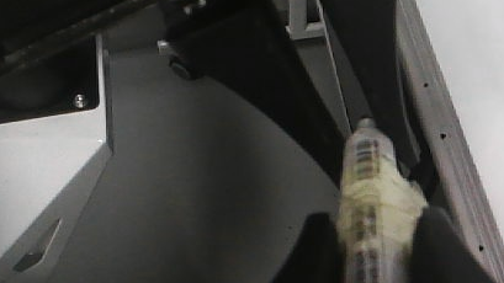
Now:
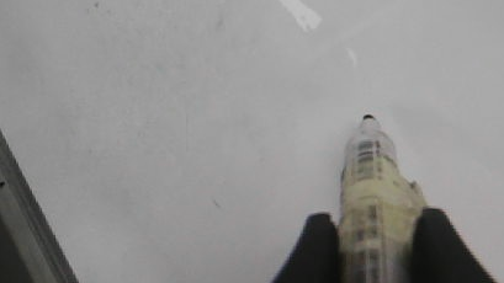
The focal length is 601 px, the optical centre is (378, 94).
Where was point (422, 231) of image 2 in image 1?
on the gripper
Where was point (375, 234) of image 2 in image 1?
moved
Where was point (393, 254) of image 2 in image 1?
moved
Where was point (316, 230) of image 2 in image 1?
on the gripper
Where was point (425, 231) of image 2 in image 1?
on the gripper
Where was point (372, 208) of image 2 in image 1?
moved
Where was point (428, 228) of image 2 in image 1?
on the gripper
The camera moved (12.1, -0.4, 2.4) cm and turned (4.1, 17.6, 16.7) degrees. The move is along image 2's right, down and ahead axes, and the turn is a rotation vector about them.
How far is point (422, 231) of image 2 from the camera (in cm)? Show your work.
Same point in image 1: it moves with the camera, so can't triangulate
Depth ≈ 10.4 cm
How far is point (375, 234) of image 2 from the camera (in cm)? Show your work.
Same point in image 1: it moved, so can't triangulate
Depth ≈ 11.1 cm
